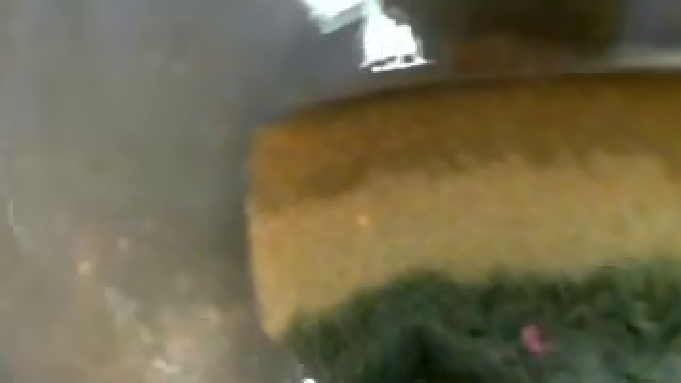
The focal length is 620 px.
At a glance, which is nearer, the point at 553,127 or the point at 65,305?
the point at 553,127

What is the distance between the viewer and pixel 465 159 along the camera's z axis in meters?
0.07

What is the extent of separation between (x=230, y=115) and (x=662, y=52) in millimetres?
55

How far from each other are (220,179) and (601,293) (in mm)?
53

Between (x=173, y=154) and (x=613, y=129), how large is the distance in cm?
5.7

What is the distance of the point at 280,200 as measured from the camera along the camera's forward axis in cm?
8.1

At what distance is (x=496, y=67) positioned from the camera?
2.95 inches

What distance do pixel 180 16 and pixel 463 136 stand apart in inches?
1.50

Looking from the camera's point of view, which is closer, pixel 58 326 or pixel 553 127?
pixel 553 127

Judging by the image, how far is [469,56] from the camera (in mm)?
75

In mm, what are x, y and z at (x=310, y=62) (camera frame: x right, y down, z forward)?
(-3, -16, 79)

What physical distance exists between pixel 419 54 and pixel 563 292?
0.04 metres

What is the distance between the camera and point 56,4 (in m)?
0.08

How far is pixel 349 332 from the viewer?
8.1 cm

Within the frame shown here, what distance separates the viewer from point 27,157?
0.306 ft

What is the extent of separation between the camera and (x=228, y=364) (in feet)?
0.33

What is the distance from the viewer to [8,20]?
0.09 m

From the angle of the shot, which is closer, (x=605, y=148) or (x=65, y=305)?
(x=605, y=148)

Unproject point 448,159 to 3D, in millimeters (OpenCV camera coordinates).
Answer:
(13, -4, 73)

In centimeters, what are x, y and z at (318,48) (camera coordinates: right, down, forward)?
(-0.2, -1.8, 7.8)

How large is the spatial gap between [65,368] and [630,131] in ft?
0.31
